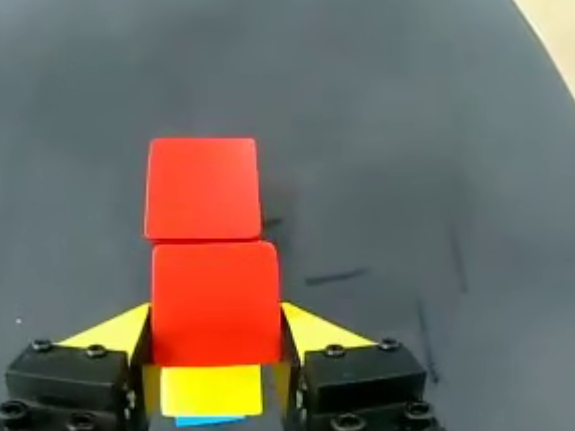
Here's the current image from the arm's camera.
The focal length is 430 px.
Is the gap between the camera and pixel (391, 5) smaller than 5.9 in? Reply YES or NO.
NO

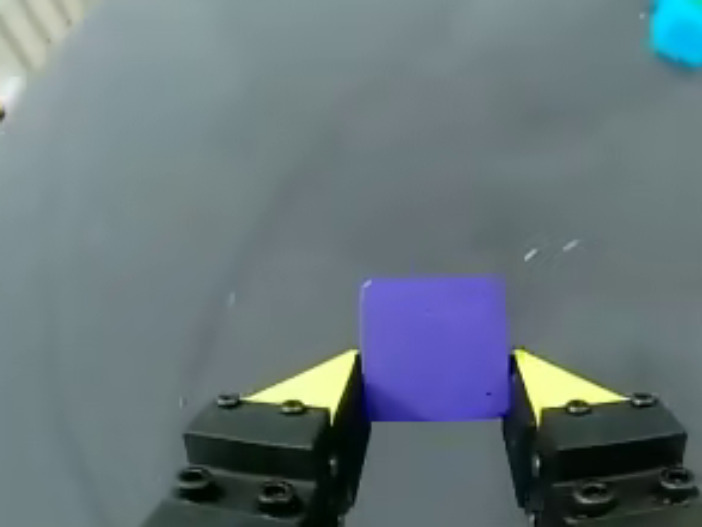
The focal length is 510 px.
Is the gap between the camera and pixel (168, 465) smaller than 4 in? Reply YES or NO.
NO

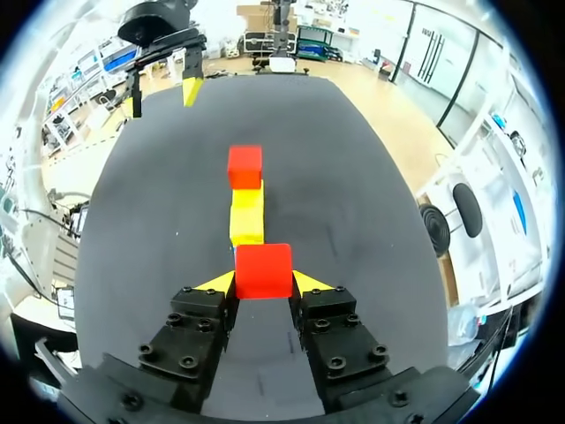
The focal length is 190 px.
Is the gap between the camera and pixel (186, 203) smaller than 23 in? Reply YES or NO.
YES

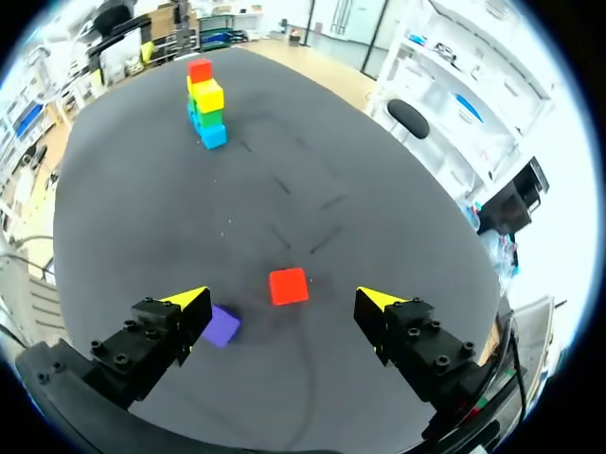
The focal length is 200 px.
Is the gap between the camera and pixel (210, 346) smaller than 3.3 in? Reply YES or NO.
NO

